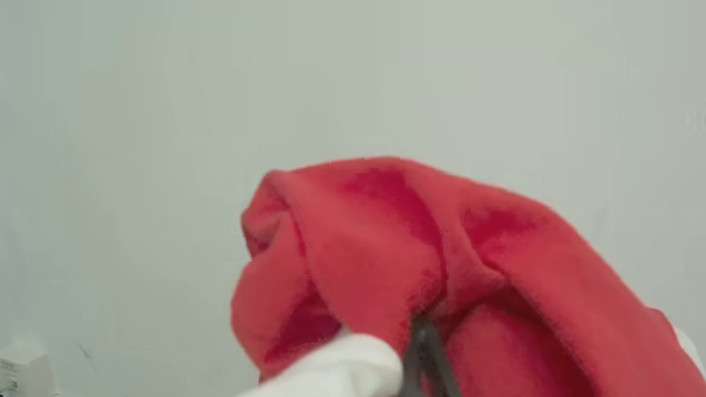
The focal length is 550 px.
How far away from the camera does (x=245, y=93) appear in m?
0.71

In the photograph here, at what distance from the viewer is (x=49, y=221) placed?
90.9cm

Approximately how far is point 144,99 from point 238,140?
0.491 feet

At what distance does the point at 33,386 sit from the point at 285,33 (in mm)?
783

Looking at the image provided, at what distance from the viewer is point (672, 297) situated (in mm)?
539

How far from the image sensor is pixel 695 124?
20.00 inches

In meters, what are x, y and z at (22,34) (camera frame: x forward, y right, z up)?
(0.843, -0.464, 0.226)

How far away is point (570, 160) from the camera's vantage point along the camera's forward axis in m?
0.56

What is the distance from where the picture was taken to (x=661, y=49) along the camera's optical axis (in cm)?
51.1

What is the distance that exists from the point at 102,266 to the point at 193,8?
425 mm

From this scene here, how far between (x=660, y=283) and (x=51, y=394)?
3.401 feet

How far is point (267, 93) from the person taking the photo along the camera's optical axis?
695mm

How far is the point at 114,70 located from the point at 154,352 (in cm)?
42.3

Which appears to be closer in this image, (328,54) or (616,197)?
(616,197)

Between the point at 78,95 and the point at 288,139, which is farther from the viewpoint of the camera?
the point at 78,95

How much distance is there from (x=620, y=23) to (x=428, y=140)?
0.717 ft

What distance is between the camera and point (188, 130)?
75.6 centimetres

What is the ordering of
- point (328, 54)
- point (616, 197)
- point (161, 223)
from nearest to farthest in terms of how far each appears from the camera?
point (616, 197)
point (328, 54)
point (161, 223)

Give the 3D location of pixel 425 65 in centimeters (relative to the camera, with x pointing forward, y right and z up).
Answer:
(60.9, 7.7, 13.9)

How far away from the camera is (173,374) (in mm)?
872

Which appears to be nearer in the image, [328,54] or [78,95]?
[328,54]

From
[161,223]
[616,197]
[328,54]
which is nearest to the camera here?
[616,197]

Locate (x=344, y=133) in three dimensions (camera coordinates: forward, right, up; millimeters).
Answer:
(664, -10, 74)
